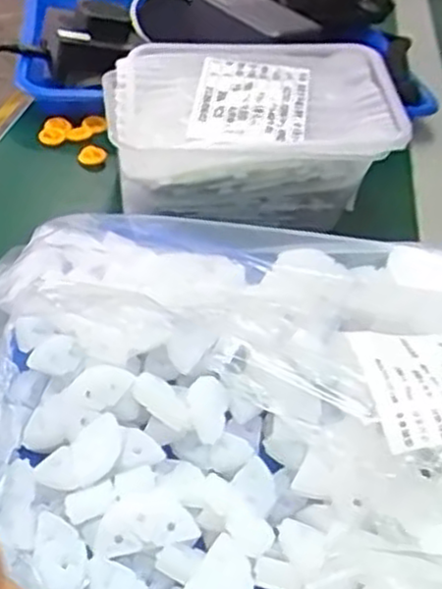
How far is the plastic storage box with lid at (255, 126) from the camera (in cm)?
50.3
